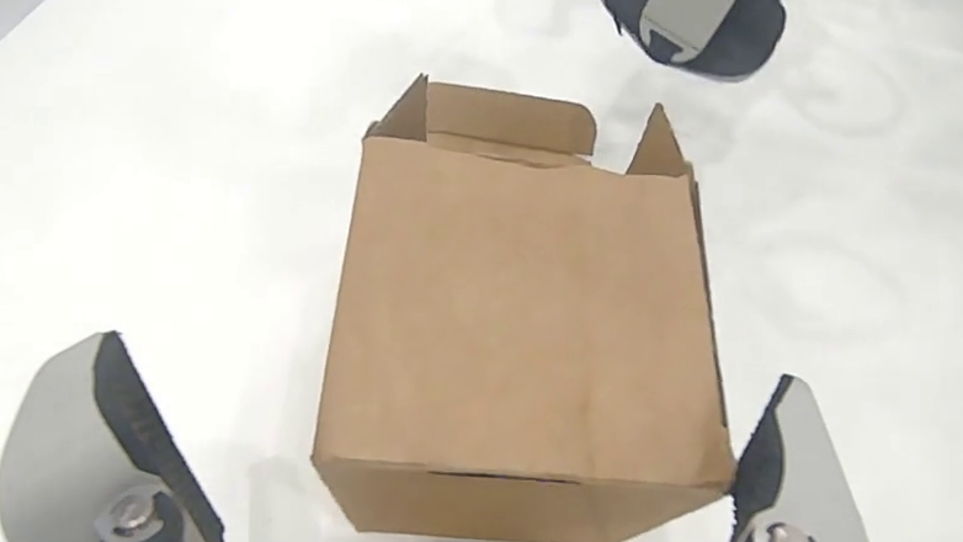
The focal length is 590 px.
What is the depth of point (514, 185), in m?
0.124
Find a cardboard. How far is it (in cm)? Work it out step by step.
Pixel: (525, 367)
Endpoints: (338, 297), (714, 345)
Span in the image = sqrt((714 - 338)^2 + (345 - 297)^2) = 379 px
Physical span: about 7.4 cm
Depth = focal length * physical span / span in the image = 590 * 7.4 / 379 = 11.5 cm
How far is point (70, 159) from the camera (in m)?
0.228
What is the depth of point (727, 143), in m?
0.268
